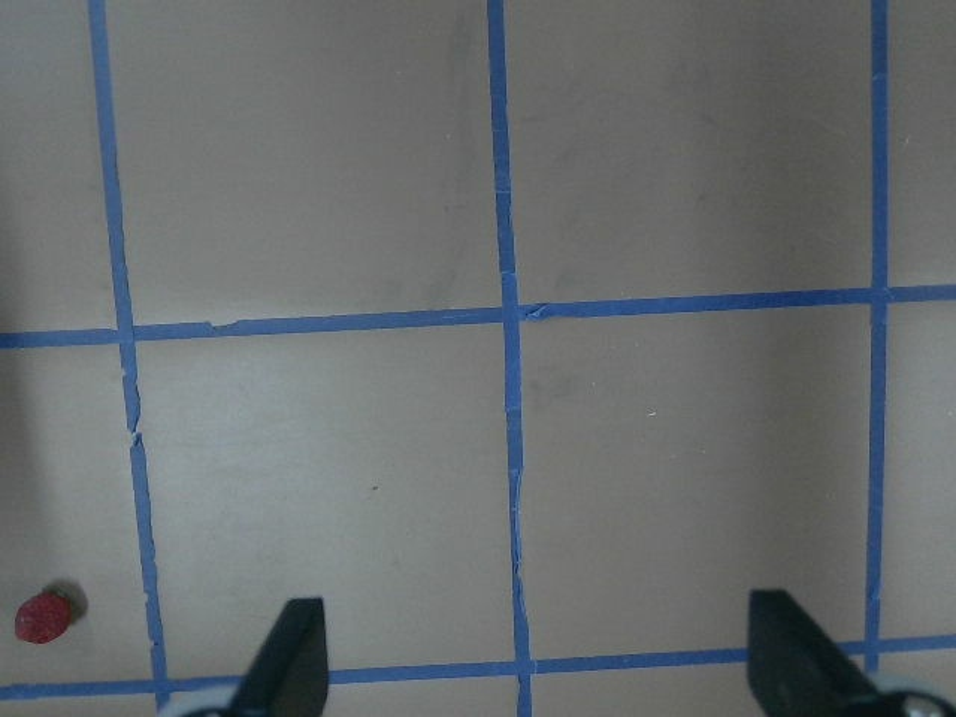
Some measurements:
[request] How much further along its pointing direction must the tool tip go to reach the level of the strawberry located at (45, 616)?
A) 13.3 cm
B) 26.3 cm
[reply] B) 26.3 cm
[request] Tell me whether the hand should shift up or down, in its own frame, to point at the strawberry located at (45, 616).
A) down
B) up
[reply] A) down
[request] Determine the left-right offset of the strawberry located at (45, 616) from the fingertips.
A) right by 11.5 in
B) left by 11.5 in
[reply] B) left by 11.5 in
